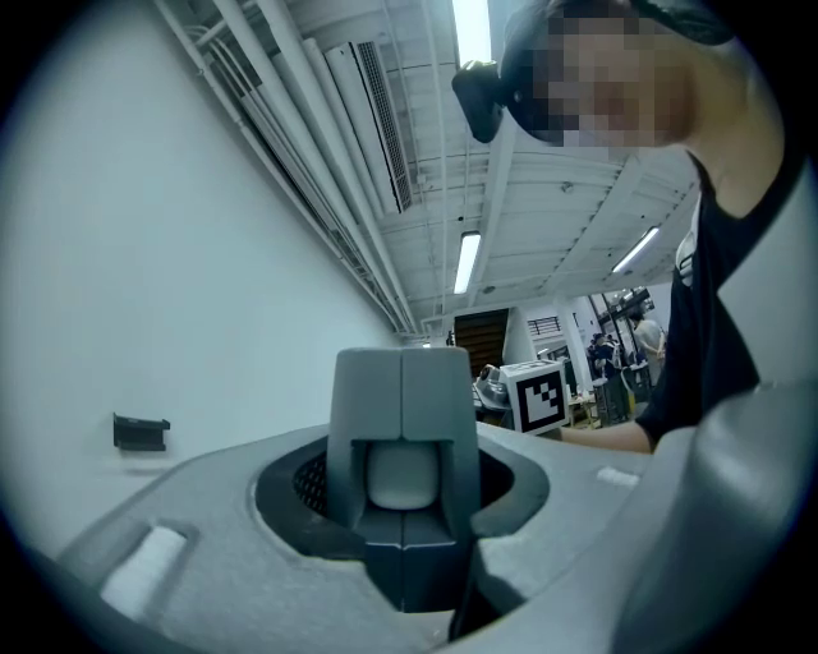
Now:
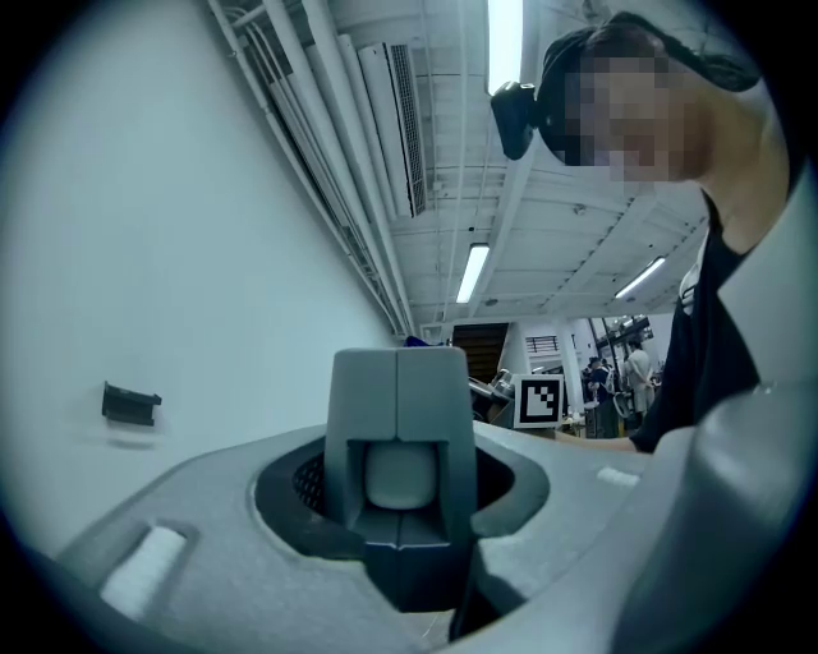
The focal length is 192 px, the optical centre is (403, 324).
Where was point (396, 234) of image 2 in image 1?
[386, 232]
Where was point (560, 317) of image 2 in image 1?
[560, 297]
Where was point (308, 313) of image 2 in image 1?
[306, 321]
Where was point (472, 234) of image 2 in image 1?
[462, 223]
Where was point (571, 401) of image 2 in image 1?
[580, 380]
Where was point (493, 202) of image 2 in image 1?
[480, 189]
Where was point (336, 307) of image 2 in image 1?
[334, 311]
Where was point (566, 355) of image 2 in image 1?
[570, 334]
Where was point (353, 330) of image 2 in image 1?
[353, 329]
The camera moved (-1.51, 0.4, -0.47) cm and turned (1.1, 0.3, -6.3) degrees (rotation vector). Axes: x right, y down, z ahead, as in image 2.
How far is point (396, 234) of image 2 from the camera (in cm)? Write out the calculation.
Match in image 1: (386, 232)
Lens distortion: small
Corrected for the turn = (386, 232) rotated by (-1.1, -0.3, 6.3) degrees = (395, 235)
Shift in x = 395 - 396 = -1 px, too small to triangulate
Depth ≈ 206.5 cm
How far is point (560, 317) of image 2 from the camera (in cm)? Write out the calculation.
Match in image 1: (560, 297)
Lens distortion: too large to triangulate
Depth ≈ 346.7 cm
